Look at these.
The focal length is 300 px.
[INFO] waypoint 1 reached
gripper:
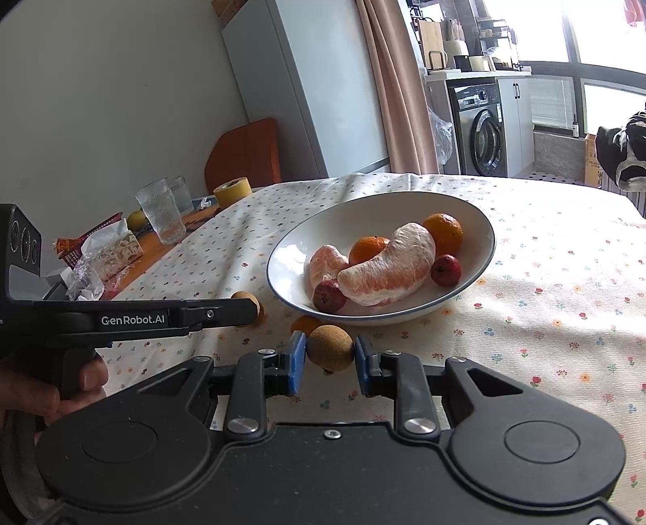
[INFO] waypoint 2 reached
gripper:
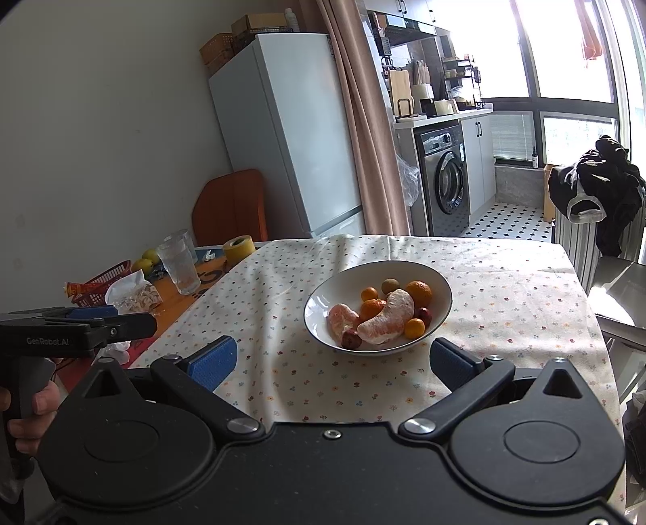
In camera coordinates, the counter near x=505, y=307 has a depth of 37 cm.
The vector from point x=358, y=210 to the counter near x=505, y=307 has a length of 110 cm.
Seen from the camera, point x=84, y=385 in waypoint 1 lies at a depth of 12 cm.
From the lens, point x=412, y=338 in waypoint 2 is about 36 cm away.
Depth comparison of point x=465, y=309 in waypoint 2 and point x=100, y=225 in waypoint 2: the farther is point x=100, y=225 in waypoint 2.
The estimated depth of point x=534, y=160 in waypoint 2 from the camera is 211 cm.
